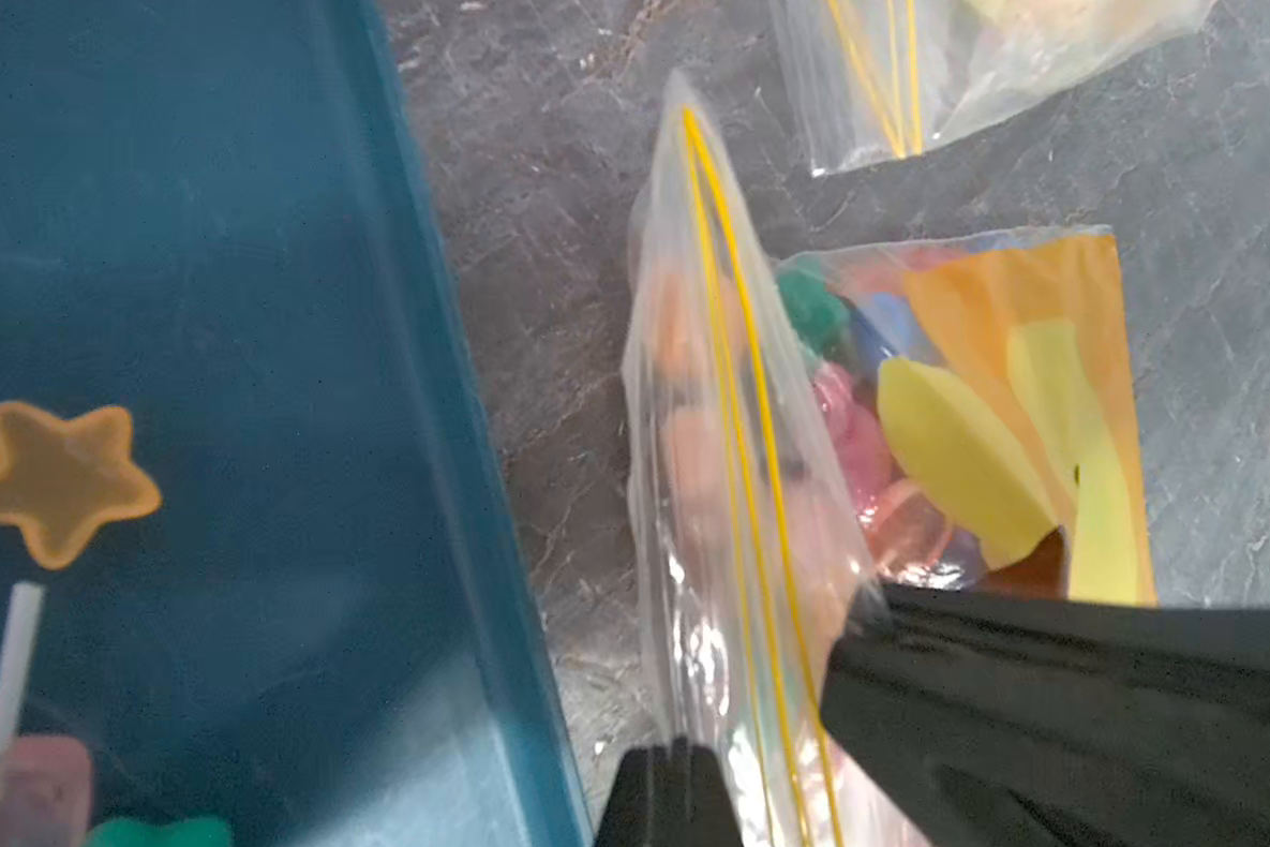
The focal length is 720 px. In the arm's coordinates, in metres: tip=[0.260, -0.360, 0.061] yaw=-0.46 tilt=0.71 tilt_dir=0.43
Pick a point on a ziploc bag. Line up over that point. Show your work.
Ziploc bag: pixel (719, 624)
Going straight down, the gripper lands at: (551, 688)
Offset right in the picture ~ 0.020 m
Offset up in the picture ~ 0.014 m
Picture right, in the arm's axes = (cos(yaw), sin(yaw)) = (cos(-0.46), sin(-0.46)) = (0.896, -0.444)
Picture up, in the arm's axes = (-sin(yaw), cos(yaw)) = (0.444, 0.896)
Move = offset right * picture right + offset up * picture up = 0.020 * (0.896, -0.444) + 0.014 * (0.444, 0.896) = (0.024, 0.004) m
Target = tip + move = (0.260, -0.360) + (0.024, 0.004) = (0.284, -0.356) m
Distance to move = sqrt(0.024**2 + 0.004**2) = 0.024 m
Lined up before moving (within 0.02 m)? 0.024 >= 0.02, so no
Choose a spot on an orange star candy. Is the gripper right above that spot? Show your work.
Orange star candy: pixel (62, 486)
Going straight down, the gripper lands at: (551, 688)
Offset right in the picture ~ -0.071 m
Offset up in the picture ~ 0.038 m
Picture right, in the arm's axes = (cos(yaw), sin(yaw)) = (cos(-0.46), sin(-0.46)) = (0.896, -0.444)
Picture up, in the arm's axes = (-sin(yaw), cos(yaw)) = (0.444, 0.896)
Move = offset right * picture right + offset up * picture up = -0.071 * (0.896, -0.444) + 0.038 * (0.444, 0.896) = (-0.047, 0.066) m
Target = tip + move = (0.260, -0.360) + (-0.047, 0.066) = (0.213, -0.294) m
Distance to move = sqrt((-0.047)**2 + 0.066**2) = 0.081 m
Lined up (within 0.02 m)? 0.081 >= 0.02, so no
